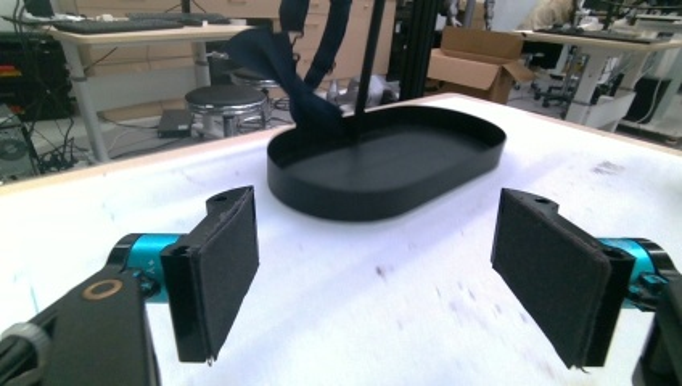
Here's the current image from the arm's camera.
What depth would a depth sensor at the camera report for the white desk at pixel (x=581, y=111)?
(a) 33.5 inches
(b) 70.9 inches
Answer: (b) 70.9 inches
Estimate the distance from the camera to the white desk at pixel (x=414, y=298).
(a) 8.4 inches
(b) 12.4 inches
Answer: (a) 8.4 inches
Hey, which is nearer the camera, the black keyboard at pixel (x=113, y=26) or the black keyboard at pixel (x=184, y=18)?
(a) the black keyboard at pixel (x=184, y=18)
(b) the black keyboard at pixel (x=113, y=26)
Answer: (b) the black keyboard at pixel (x=113, y=26)
